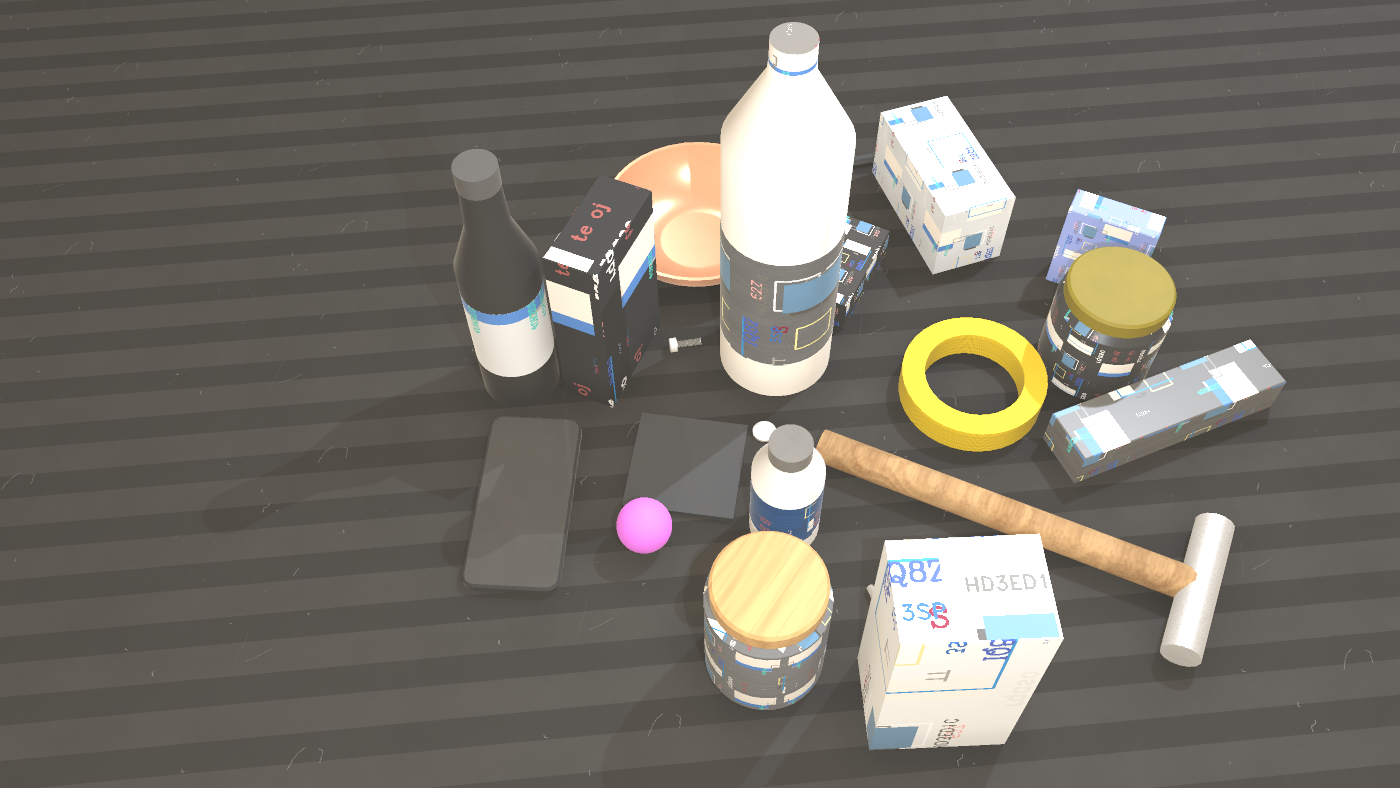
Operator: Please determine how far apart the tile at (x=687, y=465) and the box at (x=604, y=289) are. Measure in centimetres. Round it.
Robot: 16
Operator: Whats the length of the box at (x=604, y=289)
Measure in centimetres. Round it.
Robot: 18
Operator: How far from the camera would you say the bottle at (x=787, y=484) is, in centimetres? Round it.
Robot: 82
